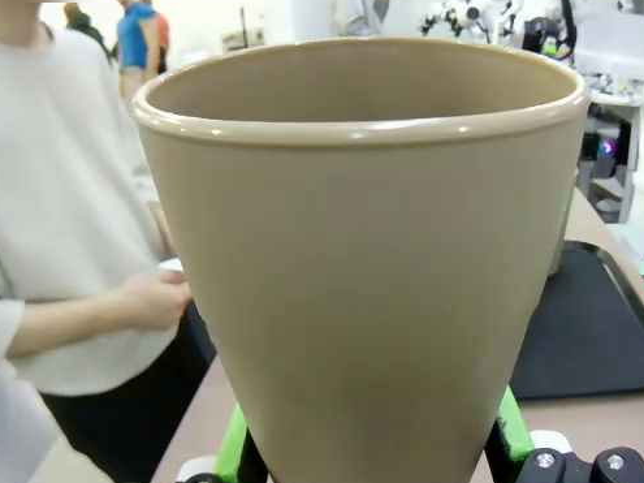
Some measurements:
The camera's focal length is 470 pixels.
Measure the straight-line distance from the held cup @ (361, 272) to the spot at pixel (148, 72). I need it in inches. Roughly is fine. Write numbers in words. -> One hundred thirty-four inches.
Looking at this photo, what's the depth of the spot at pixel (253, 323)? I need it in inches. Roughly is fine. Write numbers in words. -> Three inches.
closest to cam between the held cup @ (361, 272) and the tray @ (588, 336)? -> The held cup.
